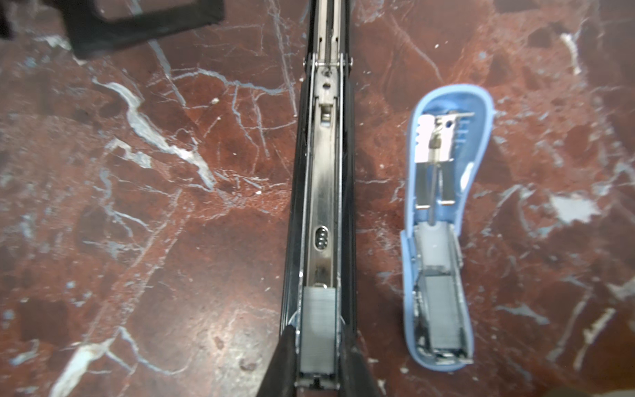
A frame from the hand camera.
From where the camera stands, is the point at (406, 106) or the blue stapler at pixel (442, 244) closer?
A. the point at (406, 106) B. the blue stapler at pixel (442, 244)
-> B.
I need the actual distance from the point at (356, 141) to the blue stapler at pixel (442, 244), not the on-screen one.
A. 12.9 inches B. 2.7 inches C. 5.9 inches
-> B.
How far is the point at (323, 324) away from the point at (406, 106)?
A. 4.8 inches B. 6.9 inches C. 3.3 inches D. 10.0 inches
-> A.
